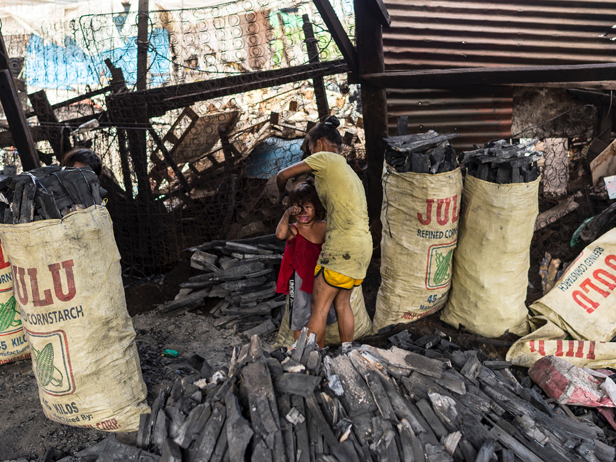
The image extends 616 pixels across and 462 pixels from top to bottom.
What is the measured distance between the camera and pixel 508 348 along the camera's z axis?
4026mm

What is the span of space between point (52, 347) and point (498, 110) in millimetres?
5488

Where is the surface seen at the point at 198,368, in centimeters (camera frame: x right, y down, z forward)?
(-91, 114, 368)

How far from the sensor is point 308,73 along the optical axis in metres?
4.91

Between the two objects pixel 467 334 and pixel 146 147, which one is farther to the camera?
pixel 146 147

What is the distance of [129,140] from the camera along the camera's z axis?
16.7 ft

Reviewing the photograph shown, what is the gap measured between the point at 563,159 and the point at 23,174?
5901 mm

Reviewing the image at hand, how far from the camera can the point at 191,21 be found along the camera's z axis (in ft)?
15.9

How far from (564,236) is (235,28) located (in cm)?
461

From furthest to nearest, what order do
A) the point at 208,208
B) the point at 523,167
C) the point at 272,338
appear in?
the point at 208,208 → the point at 272,338 → the point at 523,167

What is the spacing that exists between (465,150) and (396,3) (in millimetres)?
2106

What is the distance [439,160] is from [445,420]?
2.05 metres

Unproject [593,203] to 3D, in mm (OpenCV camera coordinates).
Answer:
(3243, -316, 5066)

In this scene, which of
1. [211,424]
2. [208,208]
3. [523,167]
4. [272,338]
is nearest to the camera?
[211,424]

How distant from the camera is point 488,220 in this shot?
151 inches

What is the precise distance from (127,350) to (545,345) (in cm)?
344

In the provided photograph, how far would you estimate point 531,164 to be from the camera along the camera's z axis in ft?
12.2

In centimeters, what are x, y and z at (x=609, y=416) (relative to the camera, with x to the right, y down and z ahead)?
(222, 137, 328)

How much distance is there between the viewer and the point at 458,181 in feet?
12.6

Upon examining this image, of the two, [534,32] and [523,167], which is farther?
[534,32]

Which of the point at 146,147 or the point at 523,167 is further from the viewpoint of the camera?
the point at 146,147

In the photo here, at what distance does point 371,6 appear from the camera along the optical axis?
4398 millimetres

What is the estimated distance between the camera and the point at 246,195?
17.3ft
